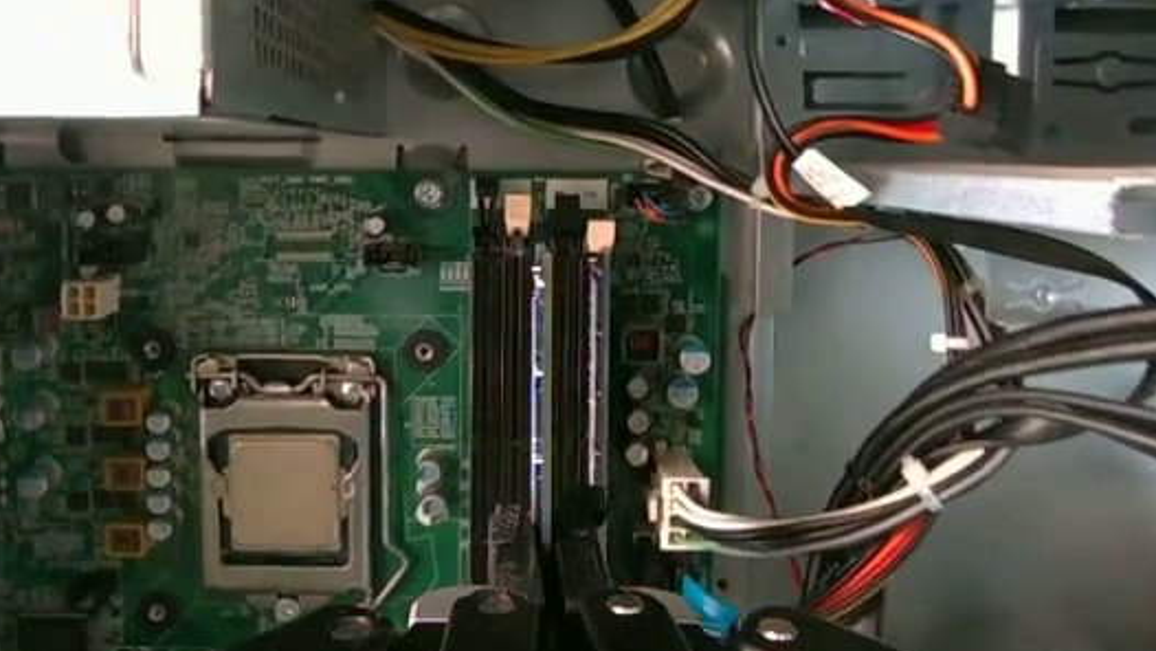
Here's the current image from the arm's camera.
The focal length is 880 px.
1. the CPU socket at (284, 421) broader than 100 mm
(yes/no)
no
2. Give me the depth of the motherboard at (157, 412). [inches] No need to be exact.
about 9 in
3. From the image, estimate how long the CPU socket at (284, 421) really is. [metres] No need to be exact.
about 0.07 m
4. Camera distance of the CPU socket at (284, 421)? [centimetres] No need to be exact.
about 23 cm
